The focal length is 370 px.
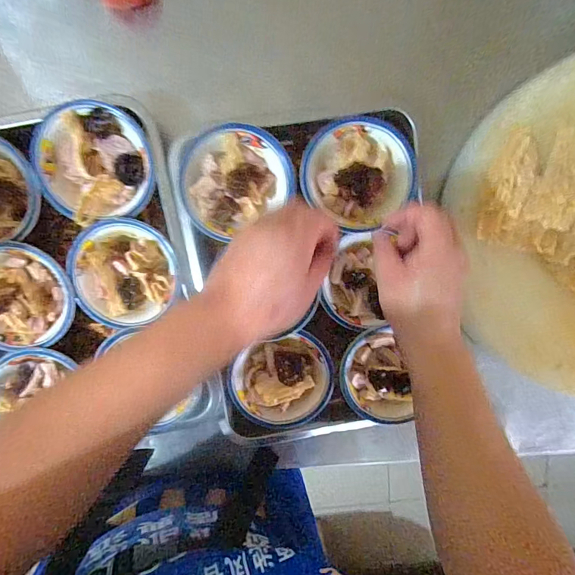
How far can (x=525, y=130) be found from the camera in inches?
15.85

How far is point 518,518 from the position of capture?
0.309 meters

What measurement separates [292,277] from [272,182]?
0.197m

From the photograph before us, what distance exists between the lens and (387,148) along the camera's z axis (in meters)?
0.426

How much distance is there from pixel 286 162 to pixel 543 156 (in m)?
0.279

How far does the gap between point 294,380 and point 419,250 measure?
8.86 inches

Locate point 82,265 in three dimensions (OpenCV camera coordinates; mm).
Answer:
(-237, -26, 430)

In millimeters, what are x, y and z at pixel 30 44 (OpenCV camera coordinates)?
(-297, -281, 431)

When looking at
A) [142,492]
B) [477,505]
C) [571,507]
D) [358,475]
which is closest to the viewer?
[477,505]

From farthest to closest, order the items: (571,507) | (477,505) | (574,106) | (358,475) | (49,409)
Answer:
(571,507) → (358,475) → (574,106) → (477,505) → (49,409)

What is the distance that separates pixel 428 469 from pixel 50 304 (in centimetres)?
44.6

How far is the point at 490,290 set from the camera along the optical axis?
43.7cm

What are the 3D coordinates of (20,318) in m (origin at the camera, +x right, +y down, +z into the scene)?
(-0.312, 0.036, 0.435)

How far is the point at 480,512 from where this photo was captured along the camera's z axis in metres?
0.319

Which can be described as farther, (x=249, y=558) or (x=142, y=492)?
(x=142, y=492)

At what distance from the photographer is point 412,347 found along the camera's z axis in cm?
33.1

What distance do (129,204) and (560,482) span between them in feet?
6.658

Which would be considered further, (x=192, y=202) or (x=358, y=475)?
(x=358, y=475)

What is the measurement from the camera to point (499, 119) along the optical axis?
0.408 metres

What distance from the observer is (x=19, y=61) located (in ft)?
1.420

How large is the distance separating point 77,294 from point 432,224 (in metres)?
0.391

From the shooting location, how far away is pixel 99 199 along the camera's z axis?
41.9 centimetres

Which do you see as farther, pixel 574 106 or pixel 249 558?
pixel 574 106
